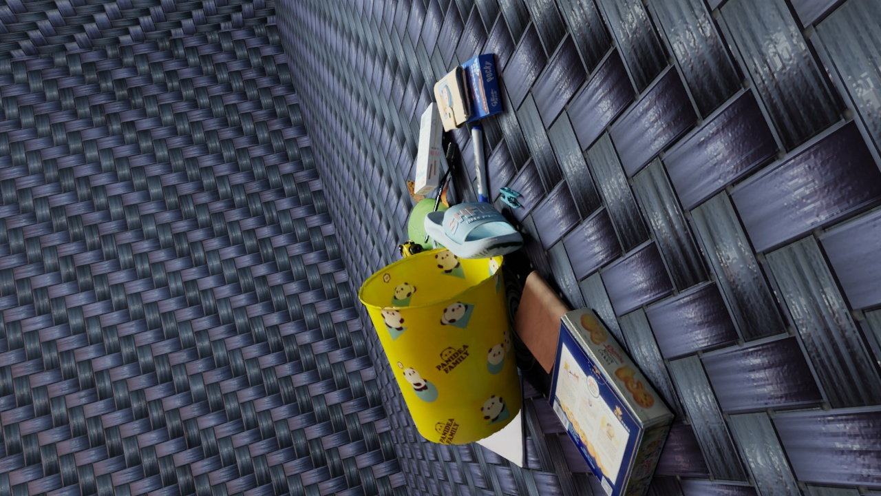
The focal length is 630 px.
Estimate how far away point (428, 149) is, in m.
1.162
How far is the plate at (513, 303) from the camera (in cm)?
102.6
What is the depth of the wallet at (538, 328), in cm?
89.8
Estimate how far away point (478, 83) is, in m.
0.960
